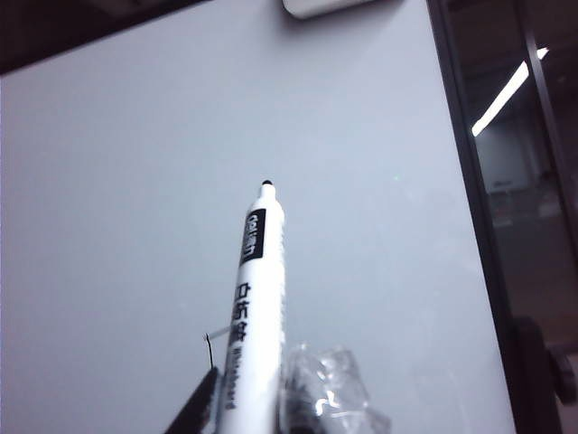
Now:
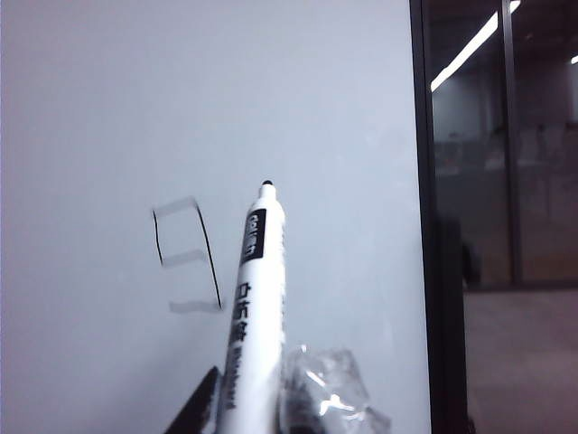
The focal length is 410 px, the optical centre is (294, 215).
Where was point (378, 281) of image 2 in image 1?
[454, 398]
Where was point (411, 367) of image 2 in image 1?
out of view
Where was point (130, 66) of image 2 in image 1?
[176, 191]
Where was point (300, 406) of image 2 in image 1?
on the gripper
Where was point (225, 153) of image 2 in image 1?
hidden
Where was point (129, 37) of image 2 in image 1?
[174, 164]
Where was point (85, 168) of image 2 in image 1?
[136, 293]
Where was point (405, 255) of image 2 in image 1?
[481, 367]
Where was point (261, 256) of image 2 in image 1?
moved
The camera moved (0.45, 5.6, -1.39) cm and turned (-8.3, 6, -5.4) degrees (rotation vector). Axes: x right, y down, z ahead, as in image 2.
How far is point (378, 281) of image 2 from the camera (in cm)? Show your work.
Same point in image 1: (454, 398)
Lens distortion: small
With the camera's turn undone = (454, 398) rotated by (8.3, -6, 5.4) degrees = (386, 337)
Shift in y = 337 - 281 = 56 px
Pixels from centre = 337 - 215 = 122 px
Depth = (focal length · move down - pixels from centre · move ahead) / shift = (410 · 5.6 - 122 · (-1.39)) / 56 = (2296 - (-169.58)) / 56 = 2465.58 / 56 = 44.0 cm
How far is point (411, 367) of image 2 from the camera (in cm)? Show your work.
Same point in image 1: out of view, so can't triangulate
Depth ≈ 46.0 cm
